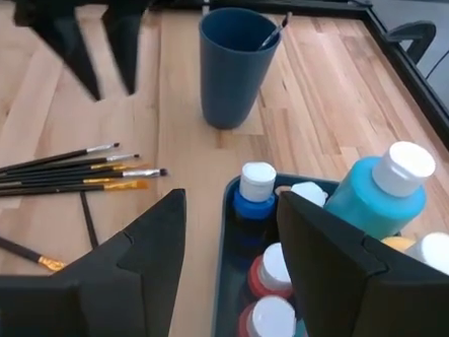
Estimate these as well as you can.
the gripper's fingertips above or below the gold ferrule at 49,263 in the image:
above
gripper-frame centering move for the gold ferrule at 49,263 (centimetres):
left 15, down 13
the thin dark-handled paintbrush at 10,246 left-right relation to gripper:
left
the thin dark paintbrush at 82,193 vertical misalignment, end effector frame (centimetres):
down 9
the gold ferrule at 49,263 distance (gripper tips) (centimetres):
25
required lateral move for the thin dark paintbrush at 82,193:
left
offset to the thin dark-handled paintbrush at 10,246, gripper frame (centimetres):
left 19, down 12, forward 16
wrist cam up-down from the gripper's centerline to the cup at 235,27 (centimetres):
up 8
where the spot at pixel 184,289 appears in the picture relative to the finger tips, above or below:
below
